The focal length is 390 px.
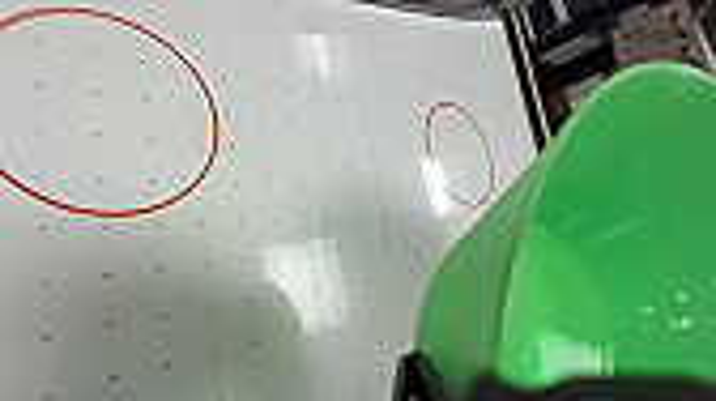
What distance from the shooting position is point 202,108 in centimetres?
25.2

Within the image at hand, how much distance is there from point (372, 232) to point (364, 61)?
0.17 meters

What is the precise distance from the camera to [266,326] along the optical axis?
24.9cm

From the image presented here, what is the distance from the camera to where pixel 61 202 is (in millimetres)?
193

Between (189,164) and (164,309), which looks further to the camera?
(189,164)

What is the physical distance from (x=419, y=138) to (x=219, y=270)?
0.802ft

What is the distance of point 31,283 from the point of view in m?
0.18

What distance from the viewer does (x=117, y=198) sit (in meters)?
0.21

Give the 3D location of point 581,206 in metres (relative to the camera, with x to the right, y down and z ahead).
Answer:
(0.109, 0.003, 0.188)

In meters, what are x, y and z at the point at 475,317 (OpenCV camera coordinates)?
(0.035, 0.035, 0.115)

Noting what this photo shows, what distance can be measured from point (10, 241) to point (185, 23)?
0.17 meters

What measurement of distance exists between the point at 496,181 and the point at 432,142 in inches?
4.69

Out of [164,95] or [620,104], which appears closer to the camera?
[620,104]

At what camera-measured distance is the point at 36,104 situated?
0.640 ft

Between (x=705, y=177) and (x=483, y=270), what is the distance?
5.05 inches

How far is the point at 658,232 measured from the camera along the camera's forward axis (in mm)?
183

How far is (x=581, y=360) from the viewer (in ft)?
0.63

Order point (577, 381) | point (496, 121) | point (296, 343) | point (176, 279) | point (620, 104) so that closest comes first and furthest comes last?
point (577, 381)
point (620, 104)
point (176, 279)
point (296, 343)
point (496, 121)

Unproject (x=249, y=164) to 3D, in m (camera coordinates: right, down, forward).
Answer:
(-0.074, -0.025, 0.265)

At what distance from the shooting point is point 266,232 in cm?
26.2

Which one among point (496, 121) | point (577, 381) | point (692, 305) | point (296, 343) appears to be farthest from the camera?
point (496, 121)

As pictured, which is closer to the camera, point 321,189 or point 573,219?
point 573,219

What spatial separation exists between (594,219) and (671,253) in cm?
3.6
